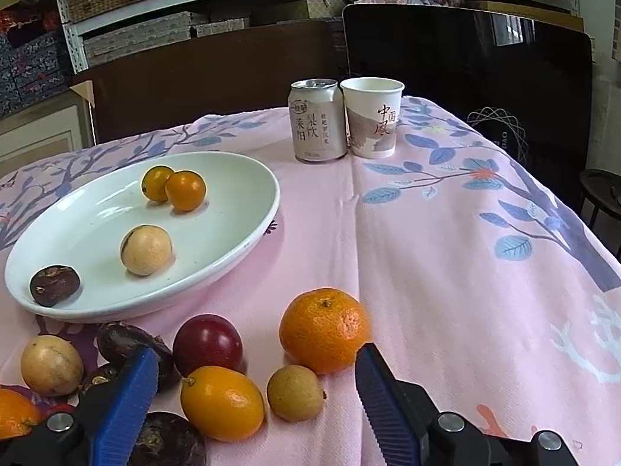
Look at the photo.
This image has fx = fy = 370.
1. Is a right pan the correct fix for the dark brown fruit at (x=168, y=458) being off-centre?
no
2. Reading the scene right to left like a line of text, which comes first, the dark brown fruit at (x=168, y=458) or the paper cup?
the paper cup
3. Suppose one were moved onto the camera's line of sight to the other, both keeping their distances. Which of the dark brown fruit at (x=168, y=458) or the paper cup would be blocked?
the paper cup
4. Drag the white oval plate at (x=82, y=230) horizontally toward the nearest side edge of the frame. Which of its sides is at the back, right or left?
right
